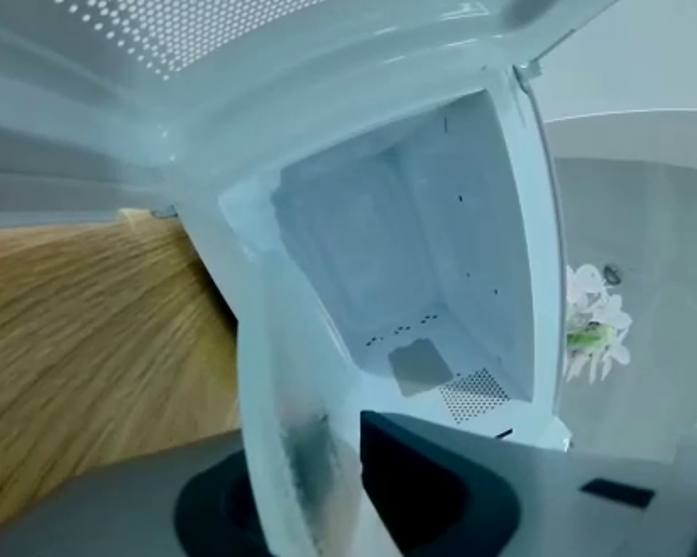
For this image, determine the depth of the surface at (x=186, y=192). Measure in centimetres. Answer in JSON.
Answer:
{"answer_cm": 11.9}
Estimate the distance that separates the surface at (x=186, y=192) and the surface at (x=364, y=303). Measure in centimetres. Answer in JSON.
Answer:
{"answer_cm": 34.4}
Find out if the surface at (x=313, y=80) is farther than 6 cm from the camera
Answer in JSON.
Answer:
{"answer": true}
